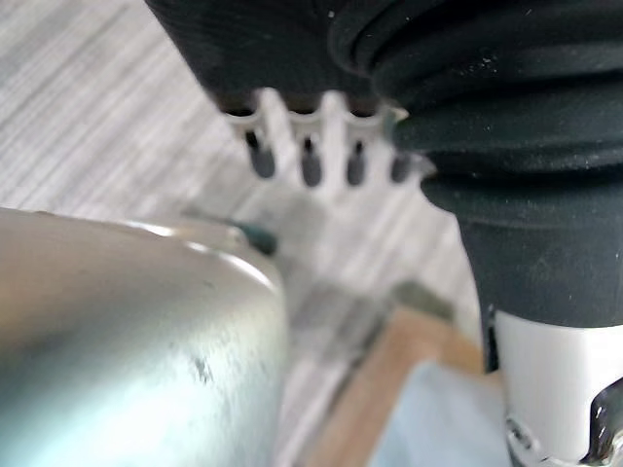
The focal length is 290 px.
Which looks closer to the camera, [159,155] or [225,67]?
[225,67]

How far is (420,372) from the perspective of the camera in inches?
17.76

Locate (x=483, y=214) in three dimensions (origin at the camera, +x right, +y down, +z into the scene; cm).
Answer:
(3.4, -0.6, 6.1)

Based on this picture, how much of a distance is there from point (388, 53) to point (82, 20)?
2.151ft

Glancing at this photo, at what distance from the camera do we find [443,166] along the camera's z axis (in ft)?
0.229

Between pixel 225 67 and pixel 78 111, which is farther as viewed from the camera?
pixel 78 111

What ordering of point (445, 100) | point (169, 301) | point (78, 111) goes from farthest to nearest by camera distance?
point (78, 111), point (169, 301), point (445, 100)

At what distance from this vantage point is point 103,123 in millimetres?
472

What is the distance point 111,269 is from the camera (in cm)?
11.9

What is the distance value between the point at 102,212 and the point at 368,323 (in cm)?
50.6

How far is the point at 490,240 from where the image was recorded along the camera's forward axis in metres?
0.069

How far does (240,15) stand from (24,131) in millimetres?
586

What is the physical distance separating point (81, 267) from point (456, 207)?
13.2 cm

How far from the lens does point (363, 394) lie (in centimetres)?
54.4

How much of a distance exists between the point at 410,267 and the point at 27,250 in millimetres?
594

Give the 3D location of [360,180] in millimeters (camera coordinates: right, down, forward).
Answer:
(22, -35, 165)

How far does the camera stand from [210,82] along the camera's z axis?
0.308 feet

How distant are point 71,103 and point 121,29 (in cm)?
14.8

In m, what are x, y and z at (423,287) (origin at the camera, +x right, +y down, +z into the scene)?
(0.220, 0.096, 0.631)

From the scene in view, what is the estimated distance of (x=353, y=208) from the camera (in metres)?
0.586

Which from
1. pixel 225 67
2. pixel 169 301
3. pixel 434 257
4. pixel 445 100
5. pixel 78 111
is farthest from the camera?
pixel 434 257

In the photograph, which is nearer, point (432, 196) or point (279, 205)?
point (432, 196)

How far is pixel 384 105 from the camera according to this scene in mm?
105
